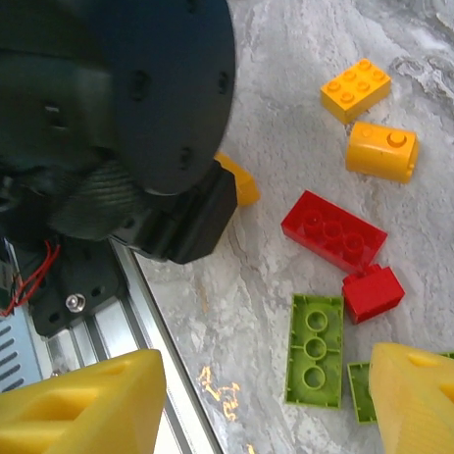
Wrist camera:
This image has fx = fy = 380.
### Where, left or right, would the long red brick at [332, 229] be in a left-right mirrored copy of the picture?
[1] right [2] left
[2] left

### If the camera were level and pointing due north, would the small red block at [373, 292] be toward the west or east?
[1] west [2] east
[2] east

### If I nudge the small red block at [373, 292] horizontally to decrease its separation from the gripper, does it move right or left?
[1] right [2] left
[2] left

